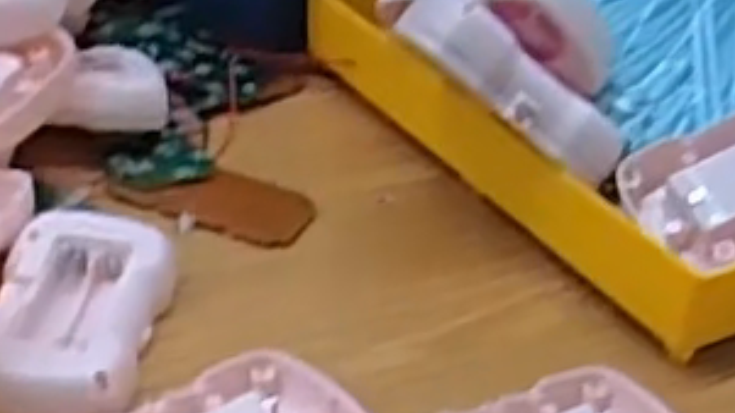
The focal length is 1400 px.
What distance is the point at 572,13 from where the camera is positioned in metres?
0.495

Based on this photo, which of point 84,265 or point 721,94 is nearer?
point 84,265

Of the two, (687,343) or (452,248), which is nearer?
(687,343)

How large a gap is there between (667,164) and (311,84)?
0.586ft

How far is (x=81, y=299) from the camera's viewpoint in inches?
17.74

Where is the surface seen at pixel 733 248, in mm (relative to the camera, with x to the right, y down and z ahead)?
(121, 14, 459)

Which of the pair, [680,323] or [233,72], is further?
[233,72]

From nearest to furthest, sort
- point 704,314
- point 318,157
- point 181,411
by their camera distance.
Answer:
point 181,411 → point 704,314 → point 318,157

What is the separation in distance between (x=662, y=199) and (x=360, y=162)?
0.422 ft

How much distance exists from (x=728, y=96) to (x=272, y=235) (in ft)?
0.571

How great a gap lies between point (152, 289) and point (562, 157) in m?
0.144

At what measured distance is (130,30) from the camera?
1.988ft

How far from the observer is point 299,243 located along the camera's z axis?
0.499 meters

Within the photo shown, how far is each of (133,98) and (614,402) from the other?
21.5 cm

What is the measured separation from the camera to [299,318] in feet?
1.536

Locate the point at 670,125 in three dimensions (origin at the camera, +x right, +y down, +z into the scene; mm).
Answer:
(111, -29, 511)

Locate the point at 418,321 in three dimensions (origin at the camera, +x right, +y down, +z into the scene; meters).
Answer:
(0.017, 0.038, 0.465)

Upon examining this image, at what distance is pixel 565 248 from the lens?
1.631 ft

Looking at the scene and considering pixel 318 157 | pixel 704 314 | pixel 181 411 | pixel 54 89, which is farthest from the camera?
pixel 318 157

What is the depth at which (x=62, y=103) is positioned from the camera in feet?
1.659

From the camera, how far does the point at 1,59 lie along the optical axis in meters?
0.496

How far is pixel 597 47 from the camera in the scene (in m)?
0.502

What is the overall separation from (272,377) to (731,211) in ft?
0.538
